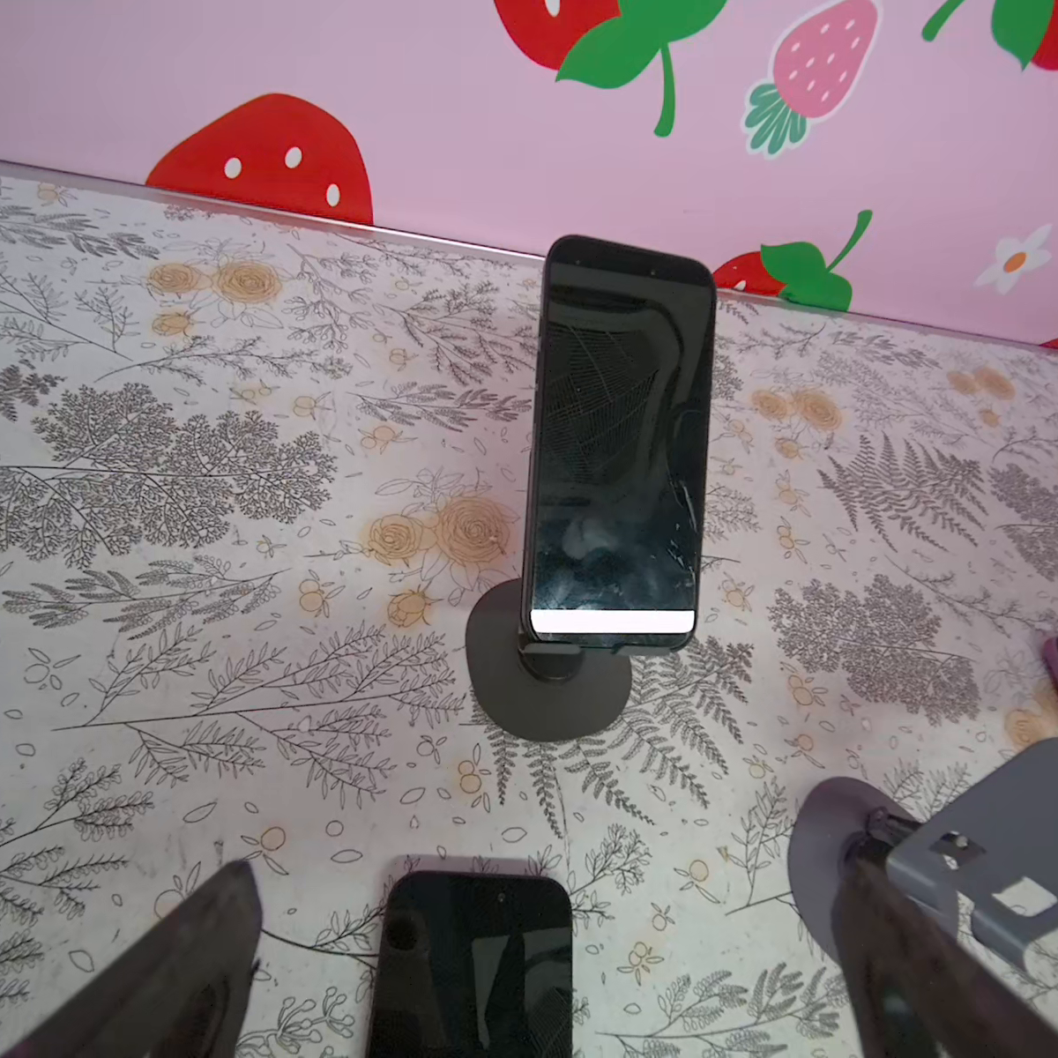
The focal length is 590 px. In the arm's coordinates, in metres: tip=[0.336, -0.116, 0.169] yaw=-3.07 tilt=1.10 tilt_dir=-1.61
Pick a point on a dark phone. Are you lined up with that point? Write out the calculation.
Dark phone: at (477, 938)
Going straight down, the gripper lands at: (461, 945)
Error right in the picture ≈ 0.006 m
Error up in the picture ≈ 0.002 m
Picture right, in the arm's axes = (cos(yaw), sin(yaw)) = (cos(-3.07), sin(-3.07)) = (-0.997, -0.072)
Picture up, in the arm's axes = (-sin(yaw), cos(yaw)) = (0.072, -0.997)
Move = error right * picture right + error up * picture up = 0.006 * (-0.997, -0.072) + 0.002 * (0.072, -0.997) = (-0.006, -0.002) m
New position = tip + move = (0.336, -0.116) + (-0.006, -0.002) = (0.330, -0.118) m
Length of the move = sqrt((-0.006)^2 + (-0.002)^2) = 0.006 m
Lined up (within 0.02 m)? 0.006 < 0.02, so yes
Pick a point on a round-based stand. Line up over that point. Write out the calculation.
Round-based stand: at (547, 696)
Going straight down, the gripper lands at: (461, 945)
Error right in the picture ≈ 0.032 m
Error up in the picture ≈ 0.091 m
Picture right, in the arm's axes = (cos(yaw), sin(yaw)) = (cos(-3.07), sin(-3.07)) = (-0.997, -0.072)
Picture up, in the arm's axes = (-sin(yaw), cos(yaw)) = (0.072, -0.997)
Move = error right * picture right + error up * picture up = 0.032 * (-0.997, -0.072) + 0.091 * (0.072, -0.997) = (-0.025, -0.093) m
New position = tip + move = (0.336, -0.116) + (-0.025, -0.093) = (0.311, -0.209) m
Length of the move = sqrt((-0.025)^2 + (-0.093)^2) = 0.096 m
Lined up before the move (within 0.02 m)? 0.096 >= 0.02, so no
